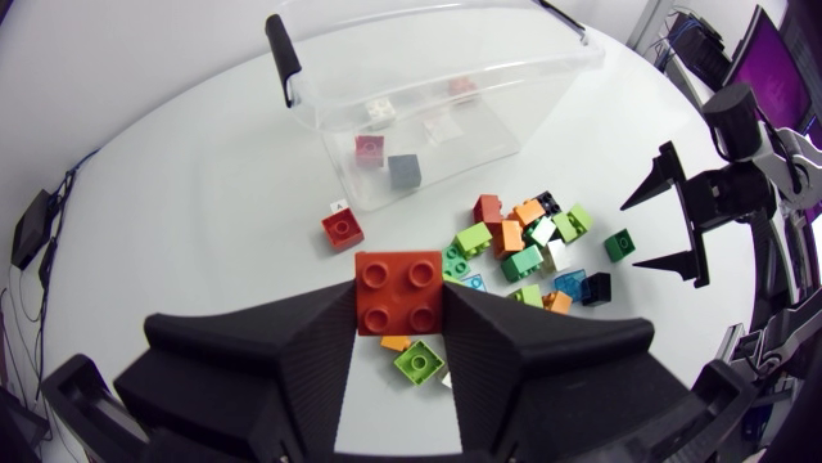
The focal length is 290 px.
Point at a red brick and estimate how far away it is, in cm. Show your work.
Position in the image: (400, 292)
Opposite edges: (397, 252), (400, 336)
Apparent size = sqrt((400 - 397)^2 + (336 - 252)^2) = 84 px
Physical size: about 3.0 cm
Distance = focal length * physical size / apparent size = 290 * 3.0 / 84 = 10.4 cm
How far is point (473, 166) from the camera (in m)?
0.33
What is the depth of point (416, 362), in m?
0.23
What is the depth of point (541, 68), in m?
0.18
